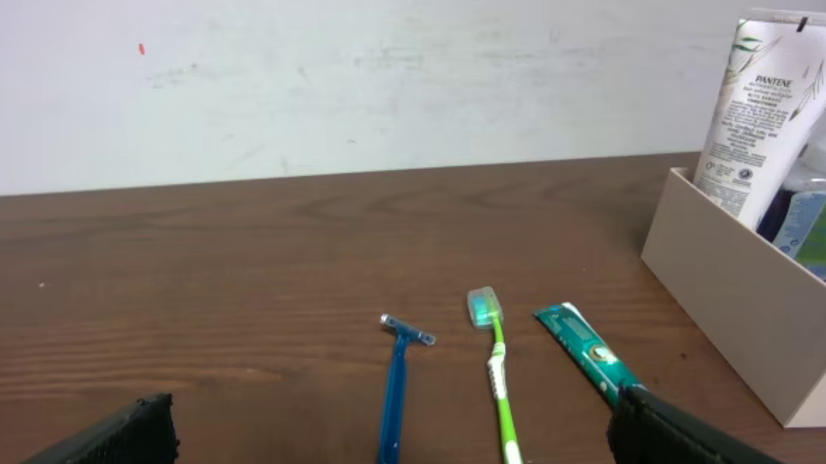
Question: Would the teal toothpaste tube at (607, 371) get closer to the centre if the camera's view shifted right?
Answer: Yes.

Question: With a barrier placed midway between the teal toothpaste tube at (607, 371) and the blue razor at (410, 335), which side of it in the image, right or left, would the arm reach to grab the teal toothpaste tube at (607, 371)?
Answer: Right.

